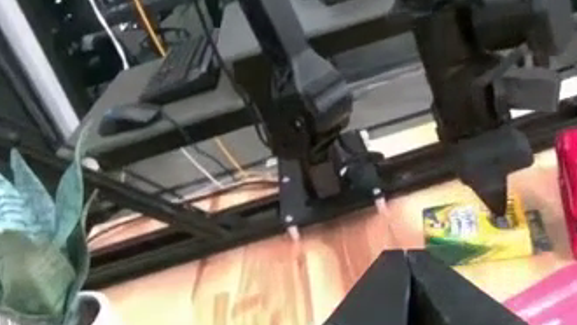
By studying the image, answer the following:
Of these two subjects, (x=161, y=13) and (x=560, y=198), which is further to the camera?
(x=161, y=13)

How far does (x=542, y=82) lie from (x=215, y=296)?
15.43 inches

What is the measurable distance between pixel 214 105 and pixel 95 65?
2899 millimetres

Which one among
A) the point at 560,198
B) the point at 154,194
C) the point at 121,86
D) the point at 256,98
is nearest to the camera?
the point at 560,198

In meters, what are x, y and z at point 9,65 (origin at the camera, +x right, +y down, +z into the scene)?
(-1.473, -0.515, 3.217)

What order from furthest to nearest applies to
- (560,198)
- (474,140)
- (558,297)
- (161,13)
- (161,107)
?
(161,13) > (161,107) > (560,198) > (474,140) > (558,297)

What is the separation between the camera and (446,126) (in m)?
0.515

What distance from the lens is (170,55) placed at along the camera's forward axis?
1390mm

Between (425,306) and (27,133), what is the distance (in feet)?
2.086

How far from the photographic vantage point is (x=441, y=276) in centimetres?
8.7

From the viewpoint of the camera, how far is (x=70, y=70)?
363.4cm

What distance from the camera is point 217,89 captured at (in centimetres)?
111.5

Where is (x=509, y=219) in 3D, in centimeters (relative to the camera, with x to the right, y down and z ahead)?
(21.5, 5.5, 52.8)

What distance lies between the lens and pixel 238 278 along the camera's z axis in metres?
0.629

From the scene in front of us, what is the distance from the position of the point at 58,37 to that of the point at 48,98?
0.439 m

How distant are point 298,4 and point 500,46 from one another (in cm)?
77.0

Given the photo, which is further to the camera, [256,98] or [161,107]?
[161,107]

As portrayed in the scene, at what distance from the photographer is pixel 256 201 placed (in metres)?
0.725

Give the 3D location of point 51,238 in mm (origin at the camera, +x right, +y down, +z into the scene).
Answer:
(-197, 65, 501)

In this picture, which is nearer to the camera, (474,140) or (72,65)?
(474,140)

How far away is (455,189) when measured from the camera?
64.4 cm

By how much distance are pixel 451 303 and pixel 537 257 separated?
46.9 centimetres

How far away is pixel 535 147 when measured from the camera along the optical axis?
0.658 meters
